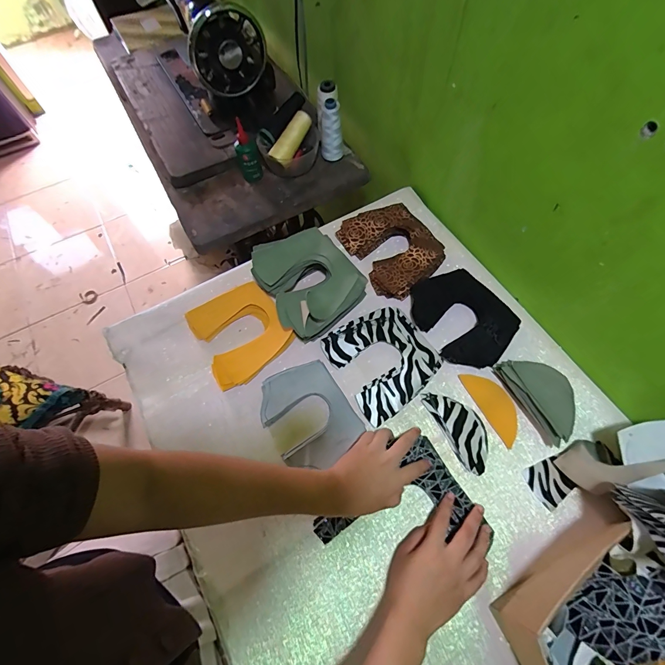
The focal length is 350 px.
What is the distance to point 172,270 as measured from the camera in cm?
150.9

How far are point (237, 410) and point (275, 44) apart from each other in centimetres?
111.1

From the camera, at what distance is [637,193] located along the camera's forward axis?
35.4cm

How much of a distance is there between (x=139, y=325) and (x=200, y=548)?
349 mm

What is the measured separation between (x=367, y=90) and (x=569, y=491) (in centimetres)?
75.5

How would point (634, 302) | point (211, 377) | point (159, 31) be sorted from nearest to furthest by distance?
point (634, 302) < point (211, 377) < point (159, 31)

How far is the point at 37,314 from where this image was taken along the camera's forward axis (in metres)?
1.452

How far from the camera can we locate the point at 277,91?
0.784 metres

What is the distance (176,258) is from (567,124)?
4.809 ft

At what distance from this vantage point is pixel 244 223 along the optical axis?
67.7 cm

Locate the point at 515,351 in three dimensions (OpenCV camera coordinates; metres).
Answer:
(0.288, 0.030, 0.548)

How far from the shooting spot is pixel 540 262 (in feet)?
1.662

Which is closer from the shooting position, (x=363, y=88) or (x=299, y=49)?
(x=363, y=88)

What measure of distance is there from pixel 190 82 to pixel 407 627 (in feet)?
3.498

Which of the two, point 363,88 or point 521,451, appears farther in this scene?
point 363,88

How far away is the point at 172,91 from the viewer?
0.822 m

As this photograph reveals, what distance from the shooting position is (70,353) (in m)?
1.350

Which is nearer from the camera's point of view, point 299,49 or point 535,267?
point 535,267

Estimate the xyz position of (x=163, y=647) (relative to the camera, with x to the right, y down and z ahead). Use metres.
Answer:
(-0.131, 0.243, 0.270)

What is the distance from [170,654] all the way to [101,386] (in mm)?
1255

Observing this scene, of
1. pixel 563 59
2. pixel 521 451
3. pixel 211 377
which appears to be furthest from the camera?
pixel 211 377

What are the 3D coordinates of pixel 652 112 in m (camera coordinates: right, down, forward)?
(0.290, -0.199, 0.316)

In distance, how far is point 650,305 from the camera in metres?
0.400
